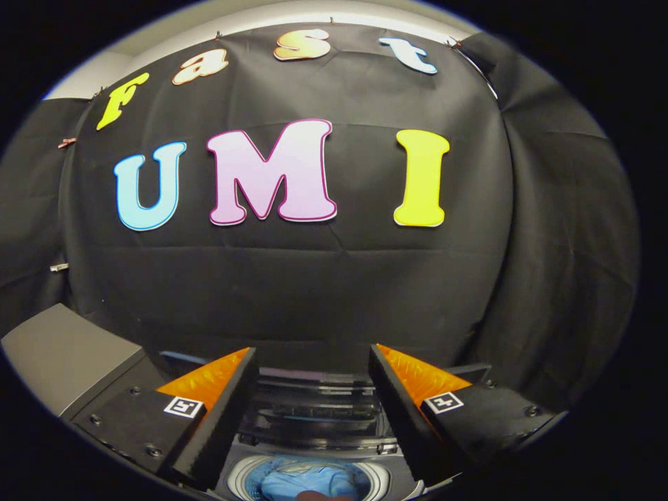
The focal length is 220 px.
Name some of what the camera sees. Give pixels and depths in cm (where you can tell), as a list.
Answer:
- dark glass lid (314, 410)
- washing machine (308, 480)
- black cloth wall (308, 285): 62.2 cm

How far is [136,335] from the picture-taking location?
647mm

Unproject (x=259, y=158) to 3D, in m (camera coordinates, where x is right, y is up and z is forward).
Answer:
(-0.198, 0.291, 0.539)

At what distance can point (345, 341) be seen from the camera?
2.193ft

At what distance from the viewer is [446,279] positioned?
634mm

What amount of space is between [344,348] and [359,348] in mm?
51

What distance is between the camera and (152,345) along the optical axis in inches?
26.01

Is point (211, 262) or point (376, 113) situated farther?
point (211, 262)

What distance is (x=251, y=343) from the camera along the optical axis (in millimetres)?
664

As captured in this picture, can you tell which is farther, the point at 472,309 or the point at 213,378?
the point at 472,309

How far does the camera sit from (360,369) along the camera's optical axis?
2.296 feet

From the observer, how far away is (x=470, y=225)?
600mm

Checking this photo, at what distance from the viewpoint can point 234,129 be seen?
0.513m

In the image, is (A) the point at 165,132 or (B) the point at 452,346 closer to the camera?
(A) the point at 165,132

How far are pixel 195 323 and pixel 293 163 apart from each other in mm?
690

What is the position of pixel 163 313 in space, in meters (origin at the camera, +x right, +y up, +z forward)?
(-0.634, -0.273, 0.629)

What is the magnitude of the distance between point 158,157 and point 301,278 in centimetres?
67.6

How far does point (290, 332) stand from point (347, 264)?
311 mm
